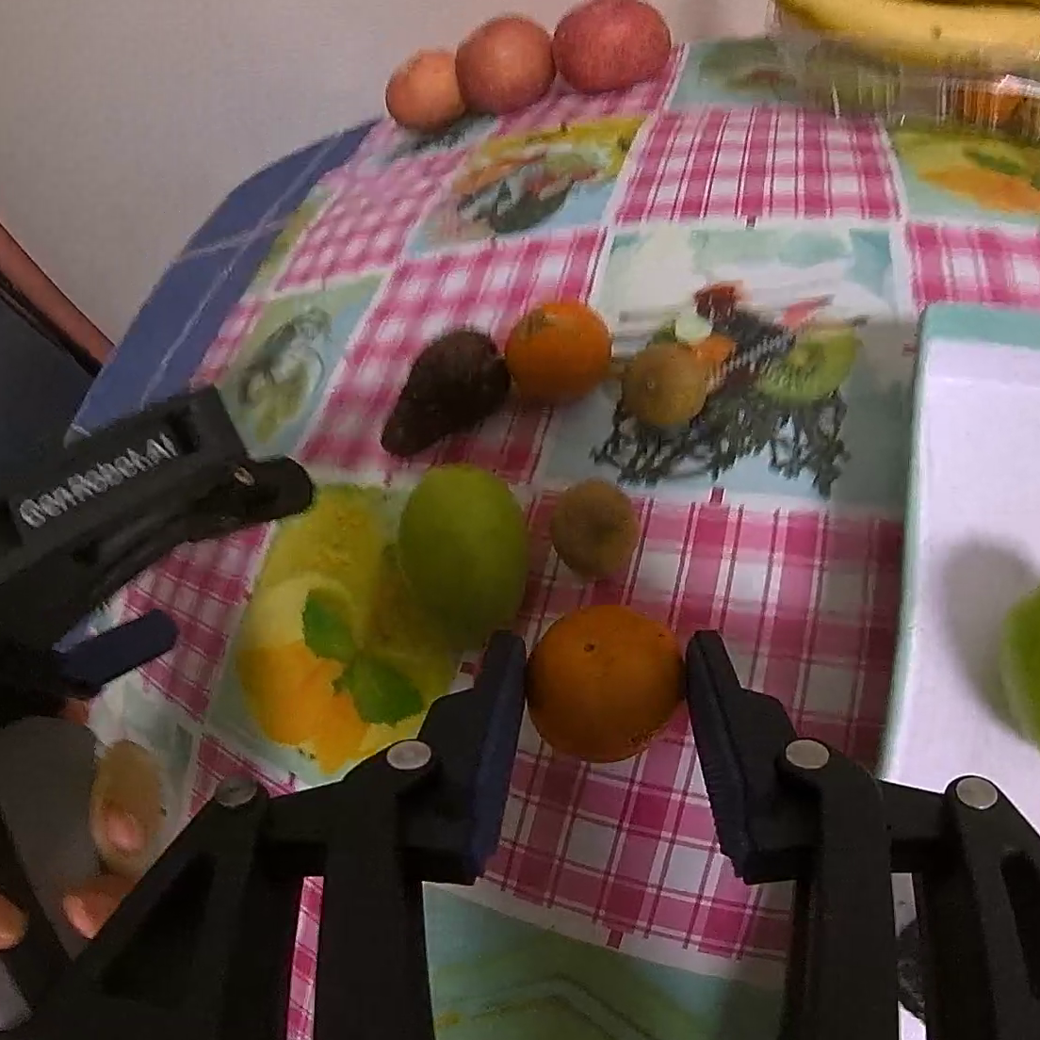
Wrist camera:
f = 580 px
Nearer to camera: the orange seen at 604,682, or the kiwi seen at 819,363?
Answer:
the orange
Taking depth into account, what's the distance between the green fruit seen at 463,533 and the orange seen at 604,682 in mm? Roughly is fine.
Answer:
approx. 61 mm
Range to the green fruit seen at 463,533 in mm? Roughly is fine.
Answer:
approx. 151 mm
